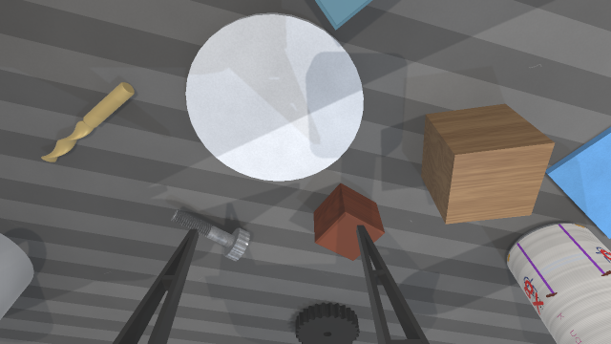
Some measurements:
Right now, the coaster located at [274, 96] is 6cm from the gripper tips.
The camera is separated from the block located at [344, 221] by 17cm.
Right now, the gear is 15cm from the gripper tips.
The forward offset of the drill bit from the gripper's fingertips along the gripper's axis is 4cm.
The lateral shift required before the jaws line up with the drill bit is 9cm to the left.
